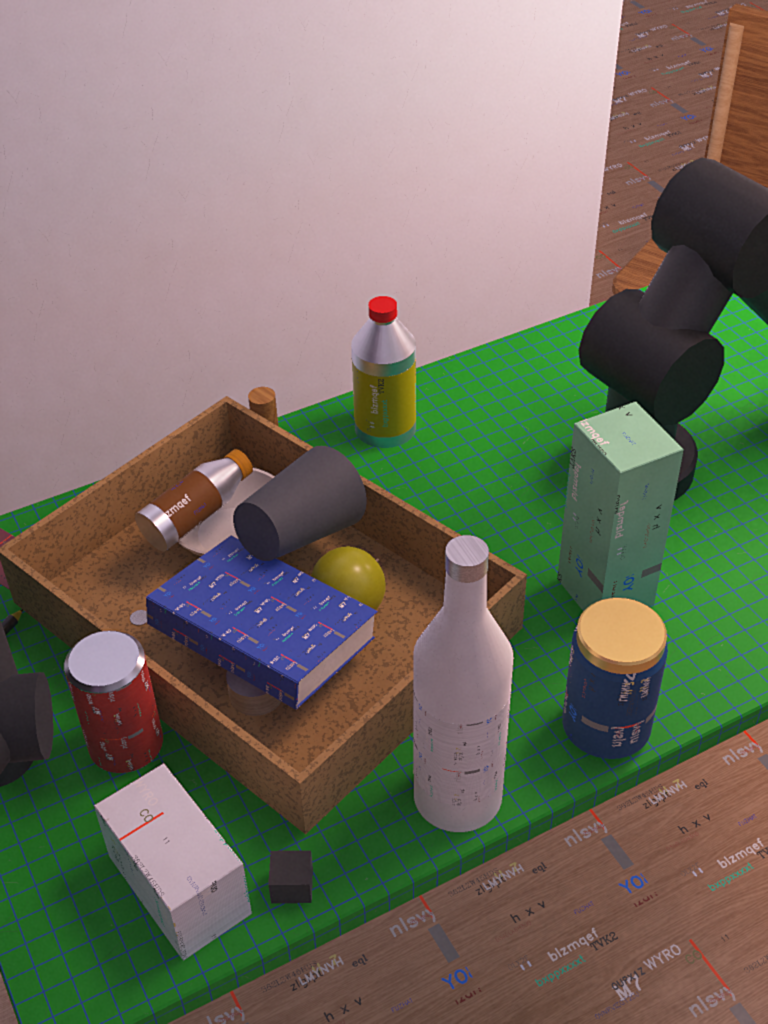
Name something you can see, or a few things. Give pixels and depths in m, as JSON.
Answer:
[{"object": "can", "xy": [114, 701], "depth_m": 1.076}, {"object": "block", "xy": [290, 876], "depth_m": 1.043}]

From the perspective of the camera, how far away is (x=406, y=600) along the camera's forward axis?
1.28 meters

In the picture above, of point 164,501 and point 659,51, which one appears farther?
point 659,51

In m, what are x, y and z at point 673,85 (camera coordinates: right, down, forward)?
(0.888, -1.308, 4.027)

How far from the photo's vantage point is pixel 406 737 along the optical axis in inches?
46.09

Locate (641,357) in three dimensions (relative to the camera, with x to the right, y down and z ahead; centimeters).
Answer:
(24.8, -14.9, 126.3)

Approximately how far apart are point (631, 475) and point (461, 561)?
0.27m

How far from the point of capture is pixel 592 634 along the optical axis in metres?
1.08

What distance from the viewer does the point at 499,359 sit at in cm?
155.9

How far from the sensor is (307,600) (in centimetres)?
120.0

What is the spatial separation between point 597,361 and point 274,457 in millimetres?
351

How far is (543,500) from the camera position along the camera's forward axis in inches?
54.57

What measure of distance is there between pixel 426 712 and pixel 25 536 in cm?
46.9

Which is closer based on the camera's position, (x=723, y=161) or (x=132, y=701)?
(x=132, y=701)

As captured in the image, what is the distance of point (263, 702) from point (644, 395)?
0.47 meters

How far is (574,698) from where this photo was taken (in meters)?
1.12

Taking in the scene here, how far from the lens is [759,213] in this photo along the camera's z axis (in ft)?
3.93

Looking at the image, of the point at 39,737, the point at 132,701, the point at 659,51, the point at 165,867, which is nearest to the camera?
the point at 39,737
